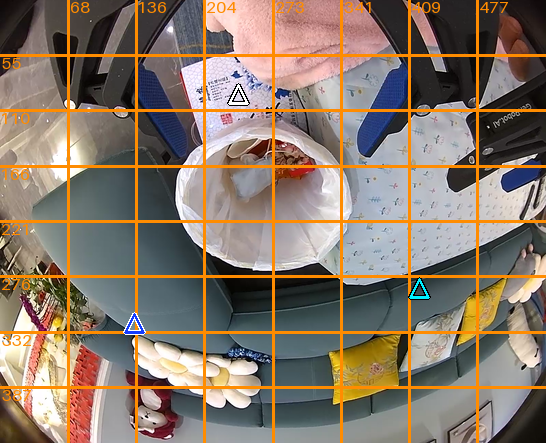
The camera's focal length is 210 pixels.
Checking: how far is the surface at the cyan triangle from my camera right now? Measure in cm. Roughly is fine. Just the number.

71

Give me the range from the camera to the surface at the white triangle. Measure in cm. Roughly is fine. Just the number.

42

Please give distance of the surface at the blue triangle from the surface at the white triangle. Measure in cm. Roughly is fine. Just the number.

99

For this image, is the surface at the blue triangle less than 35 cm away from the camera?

Nope.

